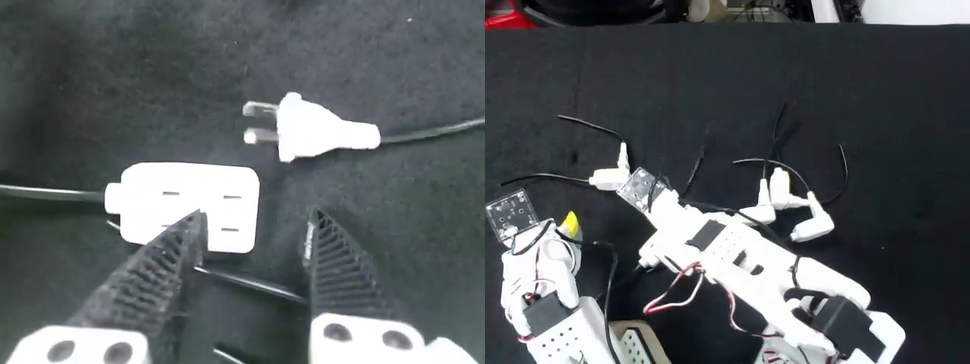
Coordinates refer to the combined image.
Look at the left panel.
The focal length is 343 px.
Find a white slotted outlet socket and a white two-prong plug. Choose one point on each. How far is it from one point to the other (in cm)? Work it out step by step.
White slotted outlet socket: at (181, 185), depth ≈ 13.6 cm
White two-prong plug: at (319, 132), depth ≈ 13.0 cm
Offset in the image plane ≈ 5.7 cm
Depth offset = 13.6 - 13.0 = 0.6 cm
Total distance = √(offset in the image plane² + depth offset²) = √(5.7² + 0.6²) = 5.7 cm
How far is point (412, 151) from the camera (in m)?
0.139
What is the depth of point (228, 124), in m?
0.139
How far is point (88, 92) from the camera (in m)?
0.139
